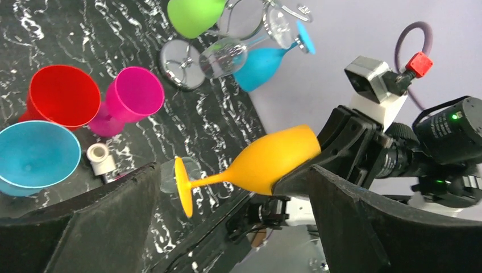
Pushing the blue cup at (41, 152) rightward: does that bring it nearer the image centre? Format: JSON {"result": "yes"}
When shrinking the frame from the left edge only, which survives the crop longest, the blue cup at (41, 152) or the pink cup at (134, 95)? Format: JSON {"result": "the pink cup"}
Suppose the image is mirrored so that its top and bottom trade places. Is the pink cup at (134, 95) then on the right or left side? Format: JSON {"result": "left"}
